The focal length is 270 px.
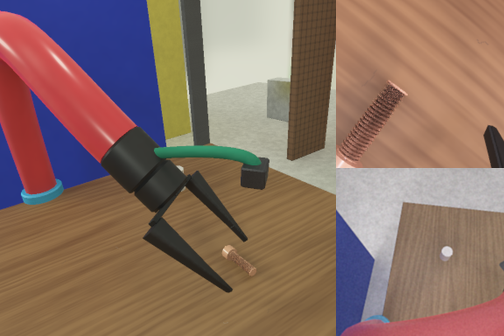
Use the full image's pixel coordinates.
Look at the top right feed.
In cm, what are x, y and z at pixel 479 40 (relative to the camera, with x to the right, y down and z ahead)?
(3.2, -2.3, 14.1)

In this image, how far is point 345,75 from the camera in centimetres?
13.3

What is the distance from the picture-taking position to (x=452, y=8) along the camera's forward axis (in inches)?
5.49

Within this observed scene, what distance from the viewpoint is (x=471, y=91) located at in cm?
14.0

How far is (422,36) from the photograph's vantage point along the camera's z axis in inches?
5.41

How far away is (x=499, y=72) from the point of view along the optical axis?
0.142 meters

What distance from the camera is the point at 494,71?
0.142 m

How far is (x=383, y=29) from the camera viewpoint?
135 millimetres

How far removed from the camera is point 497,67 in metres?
0.142

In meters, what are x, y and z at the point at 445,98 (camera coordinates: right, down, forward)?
(0.013, 0.007, 0.138)

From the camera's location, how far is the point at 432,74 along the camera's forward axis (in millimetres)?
138
